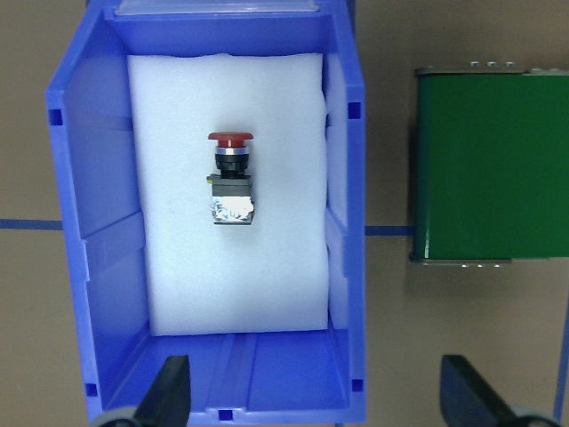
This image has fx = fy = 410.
The spot at pixel (115, 261) is how far from the camera?
~32.3 centimetres.
The spot at pixel (81, 152) is how far from the camera?
~28.2 centimetres.
The spot at pixel (496, 286) is how far from the camera?
~42.8 centimetres.
The spot at pixel (382, 13) is how far from the camera?
~38.1 centimetres.
The spot at pixel (240, 182) is how far from the camera?
~34.6 centimetres.
